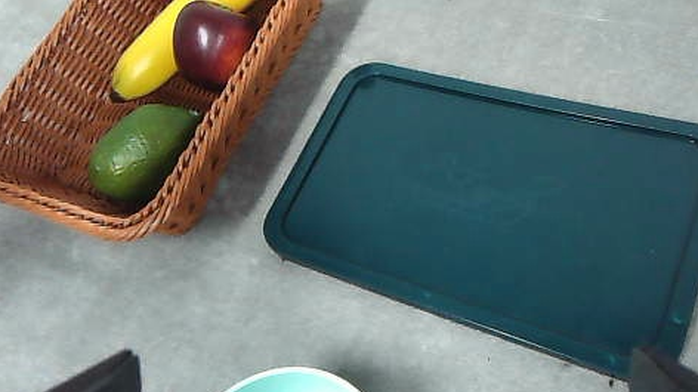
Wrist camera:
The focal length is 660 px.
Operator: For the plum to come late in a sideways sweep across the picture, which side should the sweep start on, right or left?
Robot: right
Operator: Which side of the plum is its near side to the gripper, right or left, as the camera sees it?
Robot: right
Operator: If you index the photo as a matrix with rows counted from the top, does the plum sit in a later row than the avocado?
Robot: no
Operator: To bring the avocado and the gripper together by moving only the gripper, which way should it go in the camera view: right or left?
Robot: left
